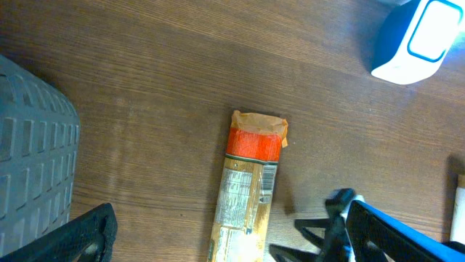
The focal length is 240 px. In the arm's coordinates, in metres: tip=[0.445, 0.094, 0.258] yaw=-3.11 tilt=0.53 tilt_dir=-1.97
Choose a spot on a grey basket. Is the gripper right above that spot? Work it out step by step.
Grey basket: at (39, 118)
Spot straight below the gripper: (191, 157)
Offset right in the image ≈ -0.131 m
Offset up in the image ≈ 0.045 m
Image right, in the arm's axes = (cos(yaw), sin(yaw)) = (cos(-3.11), sin(-3.11)) = (-1.000, -0.032)
Image up, in the arm's axes = (-sin(yaw), cos(yaw)) = (0.032, -1.000)
Move = offset right * image right + offset up * image up = -0.131 * (-1.000, -0.032) + 0.045 * (0.032, -1.000) = (0.132, -0.041) m
Goal = tip + move = (0.445, 0.094) + (0.132, -0.041) = (0.577, 0.053) m
Length of the move = sqrt(0.132^2 + (-0.041)^2) = 0.138 m
Lined up (within 0.02 m)? 0.138 >= 0.02, so no
